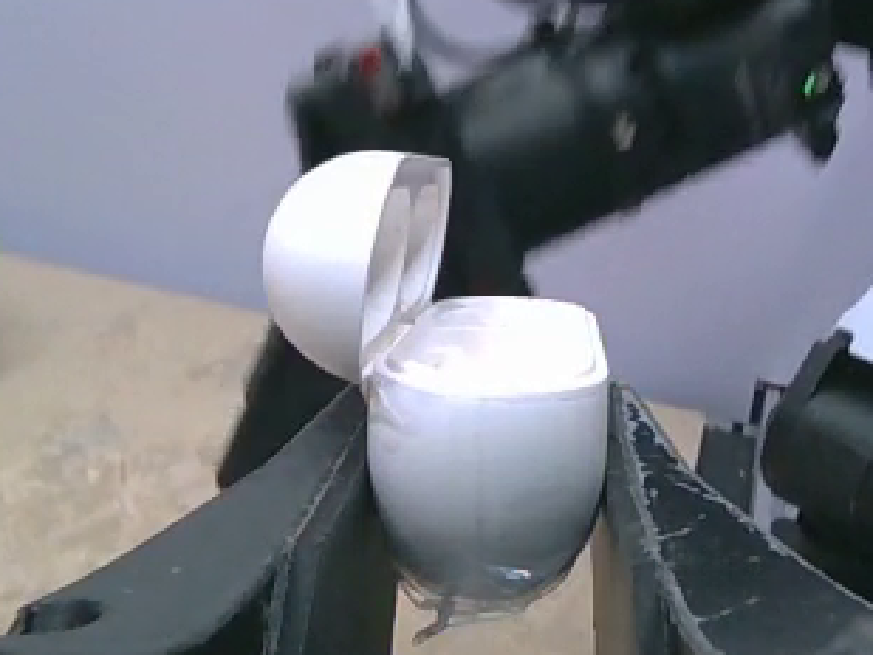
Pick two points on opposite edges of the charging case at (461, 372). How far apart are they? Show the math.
True size ≈ 4.8 cm
Edge pixels: (350, 155), (564, 573)
Size in pixels = √((564 − 350)² + (573 − 155)²) = 470 px
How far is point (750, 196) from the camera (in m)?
0.775
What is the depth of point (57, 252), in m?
0.908
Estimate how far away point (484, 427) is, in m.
0.100
